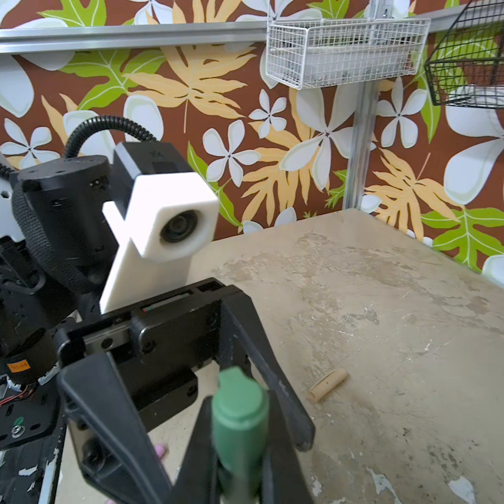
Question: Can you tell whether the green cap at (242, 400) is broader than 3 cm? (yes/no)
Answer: No

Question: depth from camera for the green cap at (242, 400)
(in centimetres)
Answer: About 6.1 cm

